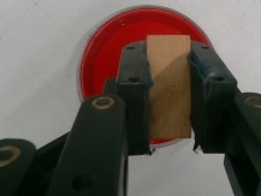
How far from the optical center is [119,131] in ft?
0.217

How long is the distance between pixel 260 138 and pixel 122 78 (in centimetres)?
4.3

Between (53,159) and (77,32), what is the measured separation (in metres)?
0.101

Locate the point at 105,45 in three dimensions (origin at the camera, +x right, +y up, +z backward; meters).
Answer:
(-0.014, 0.030, -0.145)

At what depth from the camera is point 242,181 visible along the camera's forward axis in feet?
0.239

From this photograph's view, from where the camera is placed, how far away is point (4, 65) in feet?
0.524

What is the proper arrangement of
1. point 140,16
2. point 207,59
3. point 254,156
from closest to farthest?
1. point 254,156
2. point 207,59
3. point 140,16

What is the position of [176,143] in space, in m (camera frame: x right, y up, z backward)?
(0.028, -0.027, -0.157)

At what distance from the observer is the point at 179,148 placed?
6.18 inches

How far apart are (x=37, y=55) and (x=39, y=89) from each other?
2.0 cm

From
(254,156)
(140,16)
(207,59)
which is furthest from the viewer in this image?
(140,16)

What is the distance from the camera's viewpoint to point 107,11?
6.19 inches

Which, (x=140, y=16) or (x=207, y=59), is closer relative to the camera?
(x=207, y=59)

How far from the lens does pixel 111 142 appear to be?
6.3 centimetres

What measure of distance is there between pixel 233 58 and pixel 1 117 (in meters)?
0.144

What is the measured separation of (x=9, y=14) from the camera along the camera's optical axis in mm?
159

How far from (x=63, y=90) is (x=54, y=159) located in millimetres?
89

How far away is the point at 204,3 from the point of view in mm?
155

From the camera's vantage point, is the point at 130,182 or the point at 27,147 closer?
the point at 27,147

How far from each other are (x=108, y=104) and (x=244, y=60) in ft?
0.367

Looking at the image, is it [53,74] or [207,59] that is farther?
[53,74]

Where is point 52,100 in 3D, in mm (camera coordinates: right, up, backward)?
(-46, -1, -159)

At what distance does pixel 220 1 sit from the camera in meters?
0.155
